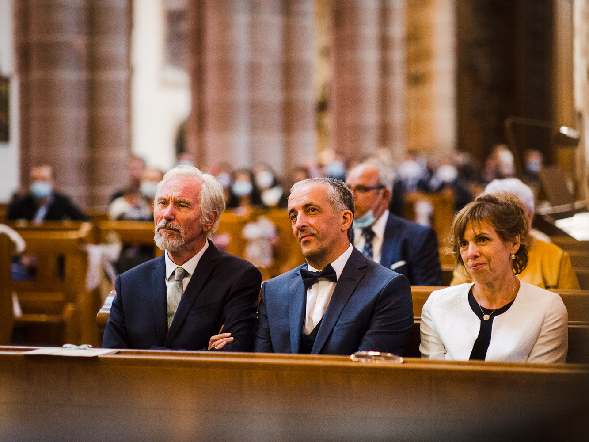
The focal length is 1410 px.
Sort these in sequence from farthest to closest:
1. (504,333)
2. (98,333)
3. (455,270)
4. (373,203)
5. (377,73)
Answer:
(377,73)
(98,333)
(373,203)
(455,270)
(504,333)

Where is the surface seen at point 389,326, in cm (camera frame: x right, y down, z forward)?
(35, 39, 518)

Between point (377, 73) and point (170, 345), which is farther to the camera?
point (377, 73)

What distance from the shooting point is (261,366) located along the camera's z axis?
371cm

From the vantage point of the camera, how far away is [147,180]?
17360 mm

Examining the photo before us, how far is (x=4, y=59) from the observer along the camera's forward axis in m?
28.0

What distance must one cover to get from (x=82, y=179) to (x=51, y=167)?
2160 mm

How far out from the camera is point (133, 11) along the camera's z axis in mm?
24541

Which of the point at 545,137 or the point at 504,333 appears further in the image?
the point at 545,137

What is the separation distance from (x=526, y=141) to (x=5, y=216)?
898 inches

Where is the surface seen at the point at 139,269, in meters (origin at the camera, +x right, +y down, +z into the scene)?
(-0.66, 0.21, 6.00)

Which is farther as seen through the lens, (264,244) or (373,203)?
(264,244)

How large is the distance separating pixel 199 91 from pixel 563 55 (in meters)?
18.6

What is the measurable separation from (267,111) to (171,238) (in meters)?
20.9

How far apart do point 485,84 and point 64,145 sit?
23.0 meters

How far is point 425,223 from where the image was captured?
22.3 metres

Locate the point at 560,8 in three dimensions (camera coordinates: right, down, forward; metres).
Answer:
(1.65, -1.32, 8.70)

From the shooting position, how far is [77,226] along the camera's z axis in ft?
50.0

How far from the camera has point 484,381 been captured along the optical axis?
3.43m

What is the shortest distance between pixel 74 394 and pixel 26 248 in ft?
31.5

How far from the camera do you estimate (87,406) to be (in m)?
3.72

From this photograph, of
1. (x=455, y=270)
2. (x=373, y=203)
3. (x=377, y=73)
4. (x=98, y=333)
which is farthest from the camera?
(x=377, y=73)

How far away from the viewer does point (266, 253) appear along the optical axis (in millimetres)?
15691
